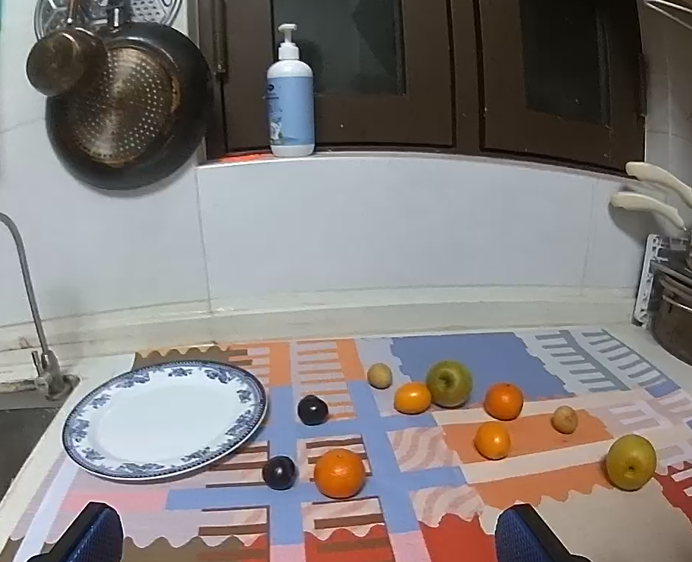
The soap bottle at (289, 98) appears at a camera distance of 54.9 cm.
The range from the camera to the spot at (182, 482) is 33.3 cm.
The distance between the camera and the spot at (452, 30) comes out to 60.9 cm.
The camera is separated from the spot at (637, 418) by 42.0 cm.
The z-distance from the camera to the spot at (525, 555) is 8.2 cm.
